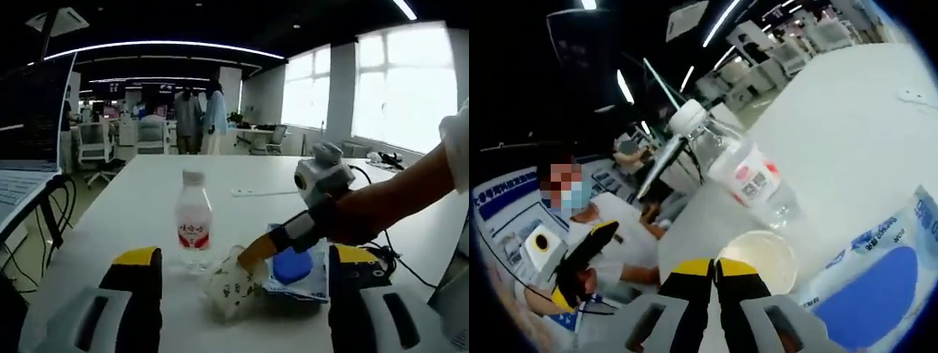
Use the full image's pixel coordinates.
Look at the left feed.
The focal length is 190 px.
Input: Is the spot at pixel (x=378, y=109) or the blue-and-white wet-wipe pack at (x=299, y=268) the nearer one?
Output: The blue-and-white wet-wipe pack at (x=299, y=268) is nearer.
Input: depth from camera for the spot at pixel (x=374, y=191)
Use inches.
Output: That's 7.4 in.
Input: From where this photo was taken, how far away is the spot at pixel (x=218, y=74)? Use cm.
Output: Somewhere near 560.1 cm.
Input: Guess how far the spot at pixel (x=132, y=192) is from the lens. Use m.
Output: The depth is 0.568 m.
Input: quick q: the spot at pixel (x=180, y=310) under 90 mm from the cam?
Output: no
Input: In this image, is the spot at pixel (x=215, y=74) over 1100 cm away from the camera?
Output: no
